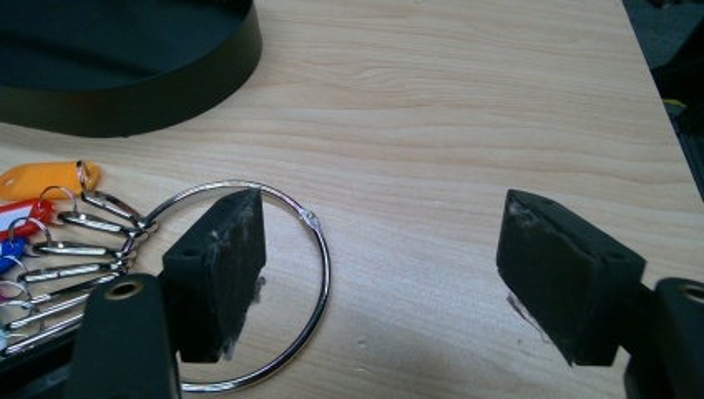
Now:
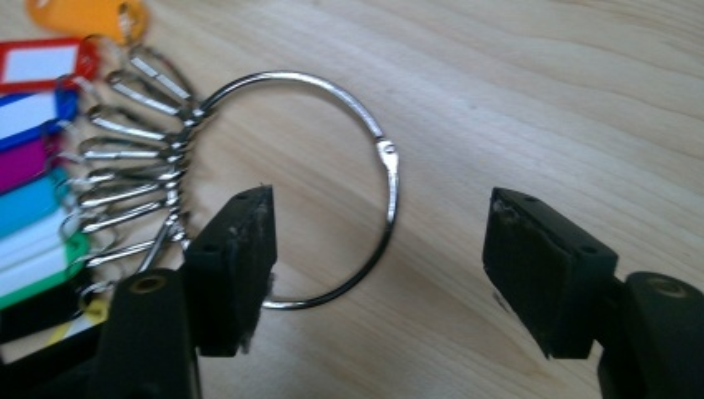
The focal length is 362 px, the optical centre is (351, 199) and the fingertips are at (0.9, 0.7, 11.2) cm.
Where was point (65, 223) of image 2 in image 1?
out of view
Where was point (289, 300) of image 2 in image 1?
[239, 377]
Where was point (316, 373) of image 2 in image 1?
out of view
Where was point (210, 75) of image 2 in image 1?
[152, 202]
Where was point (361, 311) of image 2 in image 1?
[319, 371]
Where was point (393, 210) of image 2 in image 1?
[327, 261]
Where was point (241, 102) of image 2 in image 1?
[180, 215]
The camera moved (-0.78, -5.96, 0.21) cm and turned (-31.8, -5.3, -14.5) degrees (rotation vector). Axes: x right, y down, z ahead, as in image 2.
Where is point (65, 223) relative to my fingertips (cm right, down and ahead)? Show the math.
Match in image 1: out of view, so can't triangulate
Depth by eye ≈ 13.2 cm
Right of the camera = (x − centre x) × depth ÷ focal length = (65 − 351) × 13.2 ÷ 362 = -10.4 cm
Down from the camera = (y − centre y) × depth ÷ focal length = (223 − 199) × 13.2 ÷ 362 = 0.9 cm
Offset = (right, down, depth) − fingertips = (-10.4, 0.9, 13.2) − (0.9, 0.7, 11.2) = (-11.3, 0.2, 2.0) cm
Would the fingertips close on that exact spot? no
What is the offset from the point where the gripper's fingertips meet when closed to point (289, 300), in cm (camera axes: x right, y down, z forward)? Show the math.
Match in image 1: (239, 377)
Lens distortion: small
Without the rotation = (239, 377) rotated by (31.8, 5.3, 14.5) degrees = (270, 138)
Shift in y = 138 − 300 = -162 px
Pixels from centre = 138 − 199 = -61 px
Depth = (focal length × move down − pixels from centre × move ahead) ÷ shift = (362 × (-5.96) − (-61) × 0.21) ÷ (-162) = (-2157.52 − (-12.81)) ÷ (-162) = -2144.71 ÷ (-162) = 13.2 cm
Right of the camera = (x − centre x) × depth ÷ focal length = (289 − 351) × 13.2 ÷ 362 = -2.3 cm
Down from the camera = (y − centre y) × depth ÷ focal length = (300 − 199) × 13.2 ÷ 362 = 3.7 cm
Offset = (right, down, depth) − fingertips = (-2.3, 3.7, 13.2) − (0.9, 0.7, 11.2) = (-3.2, 3.0, 2.0) cm
Would the fingertips close on that exact spot? no
